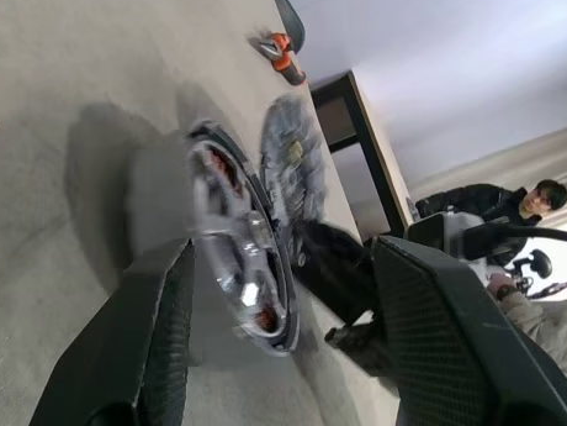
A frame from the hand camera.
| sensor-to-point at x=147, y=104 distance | 8 in. |
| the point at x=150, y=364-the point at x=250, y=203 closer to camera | The point at x=150, y=364. |
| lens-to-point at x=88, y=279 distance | 5 in. |
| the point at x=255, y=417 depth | 8 in. |
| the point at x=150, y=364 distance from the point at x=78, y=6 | 6 in. |
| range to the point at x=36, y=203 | 5 in. |
